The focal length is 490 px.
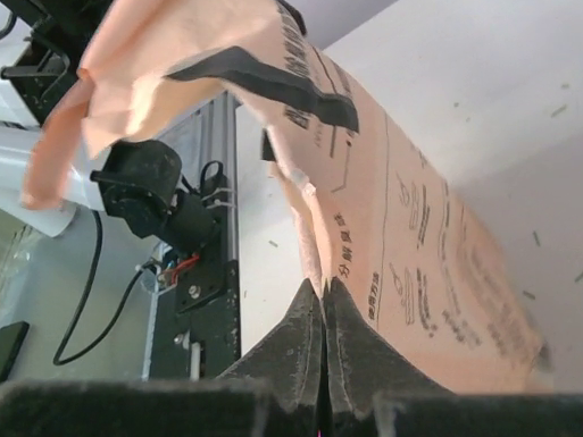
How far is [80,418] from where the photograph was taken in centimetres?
3.3

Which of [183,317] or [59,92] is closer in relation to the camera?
[59,92]

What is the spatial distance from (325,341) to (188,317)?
472 mm

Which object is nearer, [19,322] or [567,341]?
[567,341]

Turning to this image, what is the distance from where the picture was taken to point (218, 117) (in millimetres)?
786

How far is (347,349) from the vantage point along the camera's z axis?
0.091 metres

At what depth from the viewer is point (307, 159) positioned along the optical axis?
156 millimetres

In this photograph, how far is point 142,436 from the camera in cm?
3.2

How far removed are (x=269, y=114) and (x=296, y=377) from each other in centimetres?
10.1

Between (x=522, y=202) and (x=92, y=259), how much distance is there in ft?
2.058

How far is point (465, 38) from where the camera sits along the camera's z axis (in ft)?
1.756

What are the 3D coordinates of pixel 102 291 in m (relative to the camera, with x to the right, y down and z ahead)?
(-0.259, 0.101, 0.695)

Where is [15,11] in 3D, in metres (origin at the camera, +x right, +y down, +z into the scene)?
(-0.198, -0.149, 0.371)

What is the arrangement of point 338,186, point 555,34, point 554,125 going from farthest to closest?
1. point 555,34
2. point 554,125
3. point 338,186

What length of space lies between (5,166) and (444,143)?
43.2cm

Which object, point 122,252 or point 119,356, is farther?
point 122,252

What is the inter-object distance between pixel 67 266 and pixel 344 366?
0.811 m

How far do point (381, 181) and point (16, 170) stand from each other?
0.450 metres

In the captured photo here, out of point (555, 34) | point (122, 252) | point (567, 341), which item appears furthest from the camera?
point (122, 252)

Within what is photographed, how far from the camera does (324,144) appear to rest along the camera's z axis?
16.5 centimetres

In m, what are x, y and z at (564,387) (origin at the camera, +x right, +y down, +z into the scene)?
(0.170, 0.106, 0.288)

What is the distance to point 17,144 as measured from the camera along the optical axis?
0.504m

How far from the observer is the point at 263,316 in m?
0.485
